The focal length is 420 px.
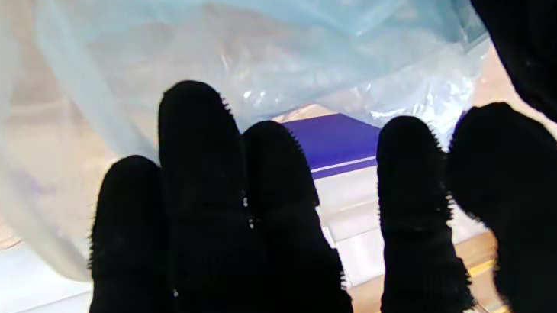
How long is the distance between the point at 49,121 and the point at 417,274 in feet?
0.57

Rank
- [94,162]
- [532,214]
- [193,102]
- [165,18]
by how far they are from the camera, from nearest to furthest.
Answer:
[532,214] < [193,102] < [165,18] < [94,162]

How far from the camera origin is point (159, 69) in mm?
188

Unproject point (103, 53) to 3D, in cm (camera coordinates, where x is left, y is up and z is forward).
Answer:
(6.6, 3.9, 17.1)

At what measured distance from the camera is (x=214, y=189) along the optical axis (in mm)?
90

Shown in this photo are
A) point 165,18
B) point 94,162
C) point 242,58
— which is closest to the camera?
point 165,18

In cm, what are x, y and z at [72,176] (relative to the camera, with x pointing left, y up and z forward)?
(11.6, -1.2, 25.0)

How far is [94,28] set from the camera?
0.524 feet

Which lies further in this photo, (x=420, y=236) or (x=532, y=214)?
(x=420, y=236)

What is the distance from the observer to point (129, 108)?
0.677 feet

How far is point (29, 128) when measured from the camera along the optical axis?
20.1 cm

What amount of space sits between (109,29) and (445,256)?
0.457 feet

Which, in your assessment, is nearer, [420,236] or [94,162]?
[420,236]

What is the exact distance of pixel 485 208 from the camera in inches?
2.86

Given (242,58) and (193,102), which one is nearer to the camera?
(193,102)

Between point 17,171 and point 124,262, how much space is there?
0.17 metres

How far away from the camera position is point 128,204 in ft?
0.34

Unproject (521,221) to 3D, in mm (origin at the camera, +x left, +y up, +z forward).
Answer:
(-41, -11, 65)

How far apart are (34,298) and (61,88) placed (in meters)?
0.24

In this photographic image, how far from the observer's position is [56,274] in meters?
0.35

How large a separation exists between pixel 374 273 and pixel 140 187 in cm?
39.1

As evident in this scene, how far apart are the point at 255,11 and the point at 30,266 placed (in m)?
0.30

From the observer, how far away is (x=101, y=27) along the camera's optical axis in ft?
0.52
